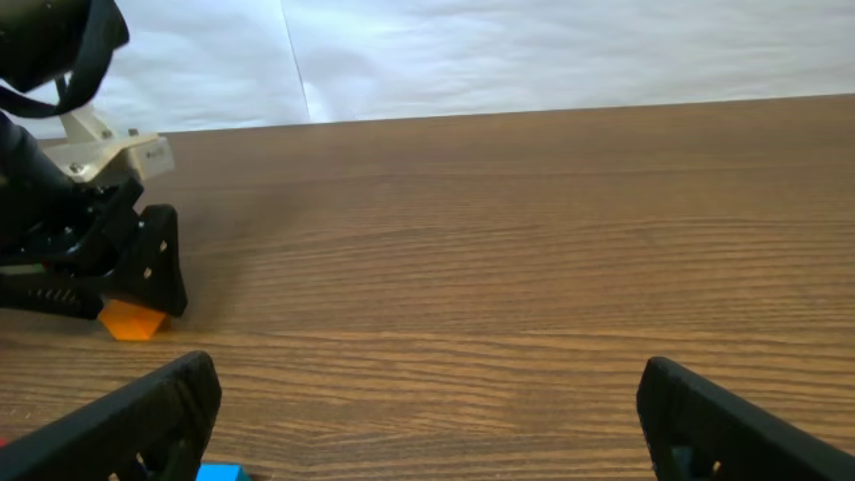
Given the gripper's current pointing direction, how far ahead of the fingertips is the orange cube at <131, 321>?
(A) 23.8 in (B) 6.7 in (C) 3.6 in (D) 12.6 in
B

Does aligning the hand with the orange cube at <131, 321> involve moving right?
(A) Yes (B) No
B

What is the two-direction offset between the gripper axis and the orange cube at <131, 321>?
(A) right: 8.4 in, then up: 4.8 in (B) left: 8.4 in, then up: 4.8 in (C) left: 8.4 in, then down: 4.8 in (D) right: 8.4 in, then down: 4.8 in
C

